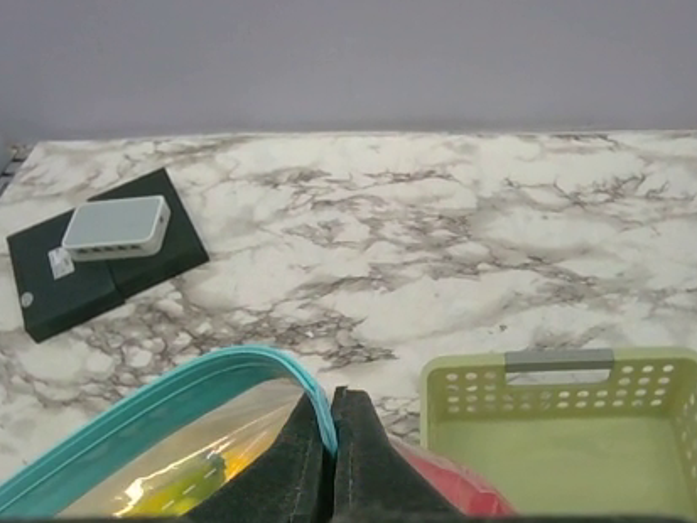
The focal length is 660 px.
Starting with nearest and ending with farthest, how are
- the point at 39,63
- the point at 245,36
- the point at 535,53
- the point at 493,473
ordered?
1. the point at 493,473
2. the point at 535,53
3. the point at 245,36
4. the point at 39,63

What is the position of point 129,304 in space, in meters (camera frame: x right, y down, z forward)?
(-0.234, 0.047, 0.713)

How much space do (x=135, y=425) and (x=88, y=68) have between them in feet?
2.644

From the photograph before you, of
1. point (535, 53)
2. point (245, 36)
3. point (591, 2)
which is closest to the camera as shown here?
point (591, 2)

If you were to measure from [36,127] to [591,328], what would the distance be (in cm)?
78.4

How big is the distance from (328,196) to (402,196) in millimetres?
87

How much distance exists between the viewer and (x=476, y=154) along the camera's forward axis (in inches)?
31.02

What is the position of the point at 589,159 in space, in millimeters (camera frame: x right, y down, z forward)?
(273, -115, 751)

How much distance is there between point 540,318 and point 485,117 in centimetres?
29.4

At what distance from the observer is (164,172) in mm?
810

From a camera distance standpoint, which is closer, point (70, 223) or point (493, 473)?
point (493, 473)

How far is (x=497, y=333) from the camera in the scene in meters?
0.613

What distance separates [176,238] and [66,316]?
139 millimetres

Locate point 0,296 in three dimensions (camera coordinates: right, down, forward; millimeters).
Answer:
(-393, 40, 755)

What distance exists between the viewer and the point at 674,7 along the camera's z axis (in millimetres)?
669

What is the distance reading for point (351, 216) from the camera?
2.459 ft

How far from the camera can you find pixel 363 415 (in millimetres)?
122

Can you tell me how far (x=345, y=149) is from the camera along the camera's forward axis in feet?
2.727

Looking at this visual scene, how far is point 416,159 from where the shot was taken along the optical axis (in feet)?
2.618

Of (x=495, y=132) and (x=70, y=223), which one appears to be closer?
(x=70, y=223)

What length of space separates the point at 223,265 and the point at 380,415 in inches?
10.26

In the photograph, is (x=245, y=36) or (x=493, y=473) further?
(x=245, y=36)

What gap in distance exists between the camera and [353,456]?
0.326 feet
